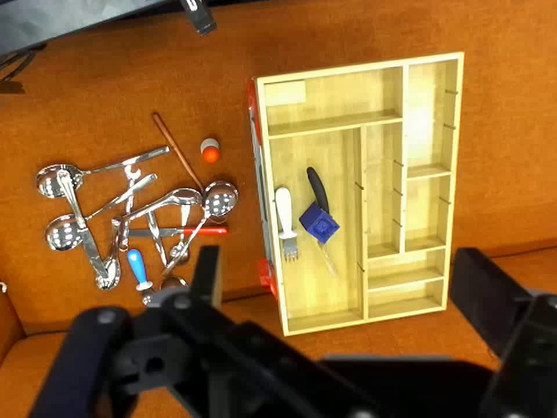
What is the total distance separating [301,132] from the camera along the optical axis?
0.588 metres

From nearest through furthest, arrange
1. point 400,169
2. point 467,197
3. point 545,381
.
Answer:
point 545,381 < point 400,169 < point 467,197

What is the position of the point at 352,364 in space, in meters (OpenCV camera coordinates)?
(0.016, 0.034, 0.094)

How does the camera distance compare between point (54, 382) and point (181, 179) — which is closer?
point (54, 382)

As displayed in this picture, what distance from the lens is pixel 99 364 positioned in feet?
0.288

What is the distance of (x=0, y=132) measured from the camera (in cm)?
67.9

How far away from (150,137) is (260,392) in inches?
27.32

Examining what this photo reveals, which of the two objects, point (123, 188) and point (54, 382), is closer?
point (54, 382)

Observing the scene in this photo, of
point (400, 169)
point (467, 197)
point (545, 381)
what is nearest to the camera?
point (545, 381)

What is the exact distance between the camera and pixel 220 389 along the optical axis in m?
0.094

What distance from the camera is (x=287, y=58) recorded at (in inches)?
28.02

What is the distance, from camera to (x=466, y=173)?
81.6 centimetres

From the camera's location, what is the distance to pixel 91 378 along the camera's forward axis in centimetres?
8.4

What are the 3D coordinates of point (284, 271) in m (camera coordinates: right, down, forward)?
(0.010, 0.106, 0.714)

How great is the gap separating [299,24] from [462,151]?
1.225ft

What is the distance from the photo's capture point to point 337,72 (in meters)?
0.588

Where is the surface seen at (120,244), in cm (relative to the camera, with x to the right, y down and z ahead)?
(-29.0, 6.5, 77.0)

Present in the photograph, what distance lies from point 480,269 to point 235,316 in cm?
72.6

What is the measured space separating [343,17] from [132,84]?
14.32 inches

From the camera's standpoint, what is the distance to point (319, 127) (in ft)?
1.971

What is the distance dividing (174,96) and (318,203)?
30.2cm

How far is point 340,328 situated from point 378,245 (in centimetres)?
17.0
